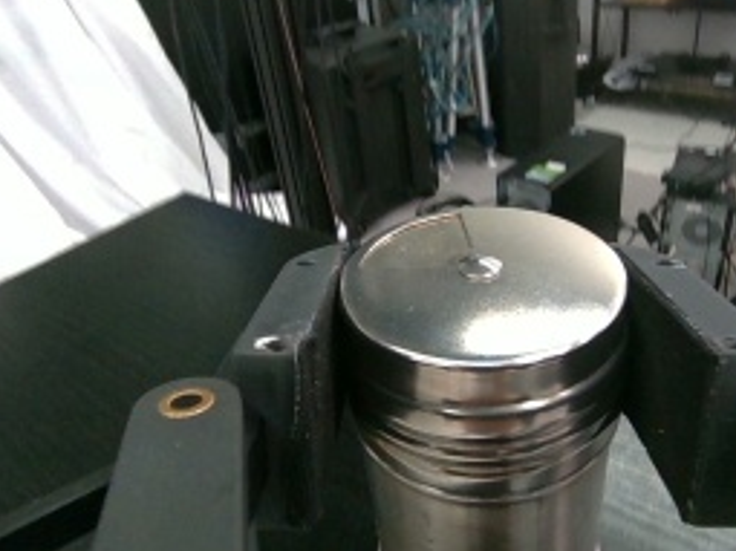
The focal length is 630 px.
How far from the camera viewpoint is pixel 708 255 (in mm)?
1430

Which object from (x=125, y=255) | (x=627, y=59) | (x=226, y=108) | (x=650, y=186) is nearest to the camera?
(x=125, y=255)

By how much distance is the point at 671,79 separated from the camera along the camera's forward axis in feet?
8.608

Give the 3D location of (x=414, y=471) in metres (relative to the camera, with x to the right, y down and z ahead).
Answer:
(0.006, 0.023, 0.076)

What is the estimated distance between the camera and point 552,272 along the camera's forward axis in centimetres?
8.0

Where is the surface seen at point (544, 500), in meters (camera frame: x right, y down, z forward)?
(0.021, 0.027, 0.075)

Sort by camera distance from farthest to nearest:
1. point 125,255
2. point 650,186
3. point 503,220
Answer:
point 650,186, point 125,255, point 503,220

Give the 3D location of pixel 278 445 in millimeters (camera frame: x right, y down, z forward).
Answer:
(-10, 19, 73)

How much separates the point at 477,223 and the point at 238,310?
181 mm

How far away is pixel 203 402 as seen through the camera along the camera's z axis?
6.8 centimetres

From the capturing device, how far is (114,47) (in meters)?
1.698

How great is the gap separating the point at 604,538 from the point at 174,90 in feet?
6.165

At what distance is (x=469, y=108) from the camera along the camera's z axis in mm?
2333

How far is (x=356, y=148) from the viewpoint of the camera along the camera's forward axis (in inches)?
78.18

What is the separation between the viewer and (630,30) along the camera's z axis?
2.930 m

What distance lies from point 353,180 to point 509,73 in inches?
30.69

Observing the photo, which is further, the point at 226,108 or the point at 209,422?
the point at 226,108

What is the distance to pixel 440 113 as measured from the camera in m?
2.261

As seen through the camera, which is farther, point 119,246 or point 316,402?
point 119,246

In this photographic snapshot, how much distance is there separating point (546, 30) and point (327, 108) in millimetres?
911

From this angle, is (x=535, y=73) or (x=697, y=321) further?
(x=535, y=73)

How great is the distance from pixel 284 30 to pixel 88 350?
1.105 m

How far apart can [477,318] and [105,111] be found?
6.138 feet
